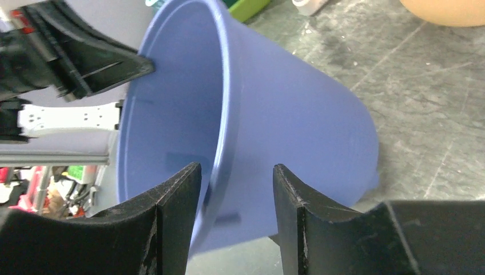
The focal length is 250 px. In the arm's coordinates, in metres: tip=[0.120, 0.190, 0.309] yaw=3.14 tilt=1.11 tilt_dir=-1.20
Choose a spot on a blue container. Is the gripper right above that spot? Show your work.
Blue container: pixel (236, 109)
Going straight down, the gripper lands at: (237, 167)
Error right in the picture ≈ 0.010 m
Error up in the picture ≈ 0.032 m
Picture right, in the arm's axes = (cos(yaw), sin(yaw)) = (cos(3.14), sin(3.14)) = (-1.000, 0.002)
Picture up, in the arm's axes = (-sin(yaw), cos(yaw)) = (-0.002, -1.000)
Move = error right × picture right + error up × picture up = 0.010 × (-1.000, 0.002) + 0.032 × (-0.002, -1.000) = (-0.010, -0.032) m
Goal = tip + move = (0.120, 0.190) + (-0.010, -0.032) = (0.110, 0.158) m
Length of the move = √((-0.010)² + (-0.032)²) = 0.034 m
Lined up (within 0.02 m)? 0.034 ≥ 0.02, so no
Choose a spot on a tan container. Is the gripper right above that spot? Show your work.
Tan container: pixel (446, 12)
Going straight down, the gripper lands at: (237, 167)
Error right in the picture ≈ 0.124 m
Error up in the picture ≈ 0.187 m
Picture right, in the arm's axes = (cos(yaw), sin(yaw)) = (cos(3.14), sin(3.14)) = (-1.000, 0.002)
Picture up, in the arm's axes = (-sin(yaw), cos(yaw)) = (-0.002, -1.000)
Move = error right × picture right + error up × picture up = 0.124 × (-1.000, 0.002) + 0.187 × (-0.002, -1.000) = (-0.124, -0.187) m
Goal = tip + move = (0.120, 0.190) + (-0.124, -0.187) = (-0.004, 0.003) m
Length of the move = √((-0.124)² + (-0.187)²) = 0.224 m
Lined up (within 0.02 m)? 0.224 ≥ 0.02, so no
